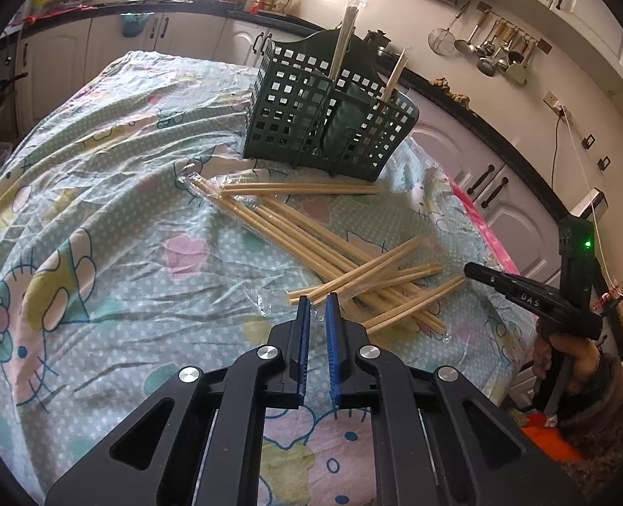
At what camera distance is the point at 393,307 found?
0.186 metres

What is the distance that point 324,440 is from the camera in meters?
0.109

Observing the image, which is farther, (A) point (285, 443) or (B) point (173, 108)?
(B) point (173, 108)

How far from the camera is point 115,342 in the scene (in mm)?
97

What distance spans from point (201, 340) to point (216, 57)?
1.669 metres

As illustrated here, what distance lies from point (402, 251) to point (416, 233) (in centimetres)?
6.5

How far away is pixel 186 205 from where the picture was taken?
0.172m

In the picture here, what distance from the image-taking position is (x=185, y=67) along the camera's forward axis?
36.7cm

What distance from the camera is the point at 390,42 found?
97.7 cm

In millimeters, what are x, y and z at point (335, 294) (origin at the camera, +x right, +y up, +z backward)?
(12, -21, -123)

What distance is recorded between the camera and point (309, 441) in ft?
0.350

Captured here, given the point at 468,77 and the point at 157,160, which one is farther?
the point at 468,77

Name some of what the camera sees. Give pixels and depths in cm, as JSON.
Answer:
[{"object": "loose chopsticks", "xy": [347, 267], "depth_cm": 19.2}, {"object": "dark green basket", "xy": [327, 120], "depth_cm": 23.5}, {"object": "pale green cartoon-print cloth", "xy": [110, 214], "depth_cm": 12.9}]

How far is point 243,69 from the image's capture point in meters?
0.480

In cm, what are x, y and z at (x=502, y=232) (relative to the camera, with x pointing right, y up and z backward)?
(60.9, 6.0, -63.5)

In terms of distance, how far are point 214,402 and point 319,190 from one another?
8.21 inches

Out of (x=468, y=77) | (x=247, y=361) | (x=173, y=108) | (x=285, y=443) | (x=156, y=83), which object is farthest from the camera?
(x=468, y=77)

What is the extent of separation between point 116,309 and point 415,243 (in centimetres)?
27.2
